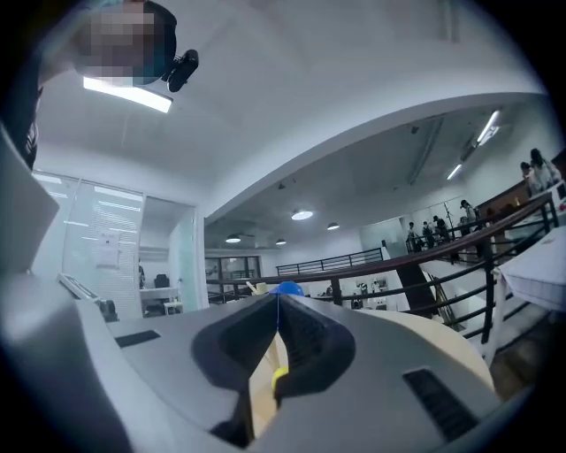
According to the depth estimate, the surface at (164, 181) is 1.81 m from the camera.
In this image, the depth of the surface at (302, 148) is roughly 1.28 m.
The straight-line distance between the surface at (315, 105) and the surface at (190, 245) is 2.84 m.
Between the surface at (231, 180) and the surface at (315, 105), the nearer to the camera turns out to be the surface at (315, 105).
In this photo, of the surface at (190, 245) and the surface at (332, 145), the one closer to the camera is the surface at (332, 145).
